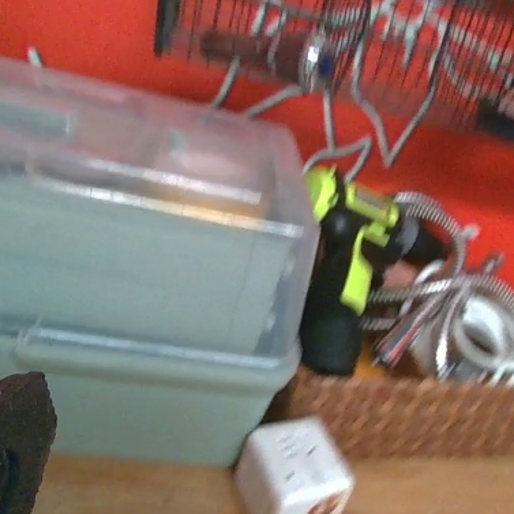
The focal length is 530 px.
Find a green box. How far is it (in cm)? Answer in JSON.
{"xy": [62, 288], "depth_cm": 30.0}
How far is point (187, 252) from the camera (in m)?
0.30
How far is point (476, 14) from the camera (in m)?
0.49
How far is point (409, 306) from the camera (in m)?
0.46
